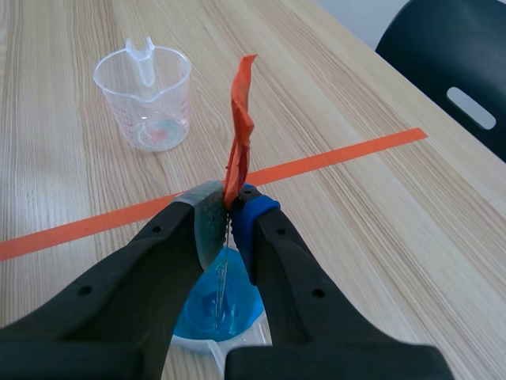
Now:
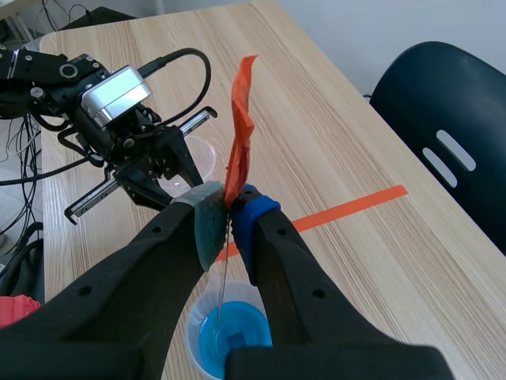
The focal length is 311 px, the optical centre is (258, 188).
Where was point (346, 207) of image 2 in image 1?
[355, 149]
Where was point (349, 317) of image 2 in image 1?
on the gripper
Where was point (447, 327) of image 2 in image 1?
[497, 286]
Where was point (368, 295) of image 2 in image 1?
[391, 248]
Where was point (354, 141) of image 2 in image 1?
[360, 84]
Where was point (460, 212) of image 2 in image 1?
[492, 158]
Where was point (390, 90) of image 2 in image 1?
[393, 48]
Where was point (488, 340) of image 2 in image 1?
out of view
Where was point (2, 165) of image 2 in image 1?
out of view
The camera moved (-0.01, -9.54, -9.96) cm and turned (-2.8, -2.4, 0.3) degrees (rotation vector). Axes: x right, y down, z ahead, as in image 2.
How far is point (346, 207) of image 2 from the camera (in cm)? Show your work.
Same point in image 1: (355, 149)
Lens distortion: small
Corrected for the turn = (355, 149) rotated by (2.8, 2.4, -0.3) degrees = (370, 132)
Parallax in y = 132 - 207 = -75 px
Pixels from centre = 132 - 188 = -56 px
Depth = (focal length · move down - pixels from centre · move ahead) / parallax = (311 · (-9.54) - (-56) · (-9.96)) / (-75) = (-2966.94 - 557.76) / (-75) = -3524.7 / (-75) = 47.0 cm
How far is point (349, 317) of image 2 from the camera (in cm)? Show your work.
Same point in image 1: it moves with the camera, so can't triangulate
Estimated depth ≈ 6.0 cm
